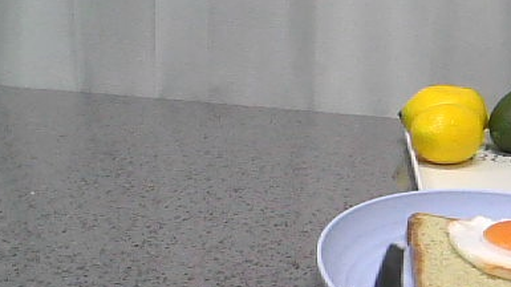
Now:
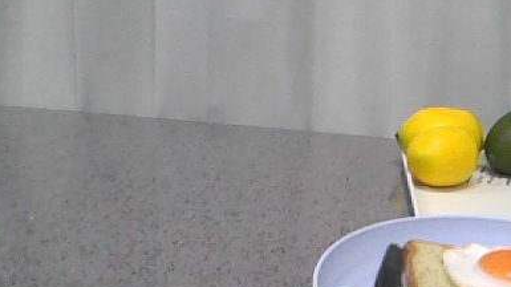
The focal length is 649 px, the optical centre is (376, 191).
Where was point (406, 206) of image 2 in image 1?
[410, 182]
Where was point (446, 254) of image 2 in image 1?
[451, 226]
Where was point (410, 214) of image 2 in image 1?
[414, 189]
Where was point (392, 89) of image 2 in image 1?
[395, 69]
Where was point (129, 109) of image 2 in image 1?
[130, 90]
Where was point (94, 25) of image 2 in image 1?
[94, 5]
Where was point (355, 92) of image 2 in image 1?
[357, 72]
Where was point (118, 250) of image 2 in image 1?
[120, 224]
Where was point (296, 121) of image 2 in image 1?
[298, 102]
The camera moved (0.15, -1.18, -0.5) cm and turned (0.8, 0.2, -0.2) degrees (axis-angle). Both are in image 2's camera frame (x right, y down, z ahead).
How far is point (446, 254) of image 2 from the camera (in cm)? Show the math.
Same point in image 1: (451, 226)
Lens distortion: small
With the camera's turn undone = (451, 226) rotated by (-0.8, -0.2, 0.2) degrees = (449, 235)
Parallax in y = 235 − 254 = -19 px
Pixels from centre = 235 − 191 = 44 px
Depth = (focal length × move down − pixels from centre × move ahead) ÷ parallax = (649 × (-1.18) − 44 × (-0.5)) ÷ (-19) = (-765.82 − (-22)) ÷ (-19) = -743.82 ÷ (-19) = 39.1 cm
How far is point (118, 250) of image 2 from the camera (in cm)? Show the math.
Same point in image 1: (120, 224)
Lens distortion: small
With the camera's turn undone = (120, 224) rotated by (-0.8, -0.2, 0.2) degrees = (117, 232)
Parallax in y = 232 − 250 = -18 px
Pixels from centre = 232 − 191 = 41 px
Depth = (focal length × move down − pixels from centre × move ahead) ÷ parallax = (649 × (-1.18) − 41 × (-0.5)) ÷ (-18) = (-765.82 − (-20.5)) ÷ (-18) = -745.32 ÷ (-18) = 41.4 cm
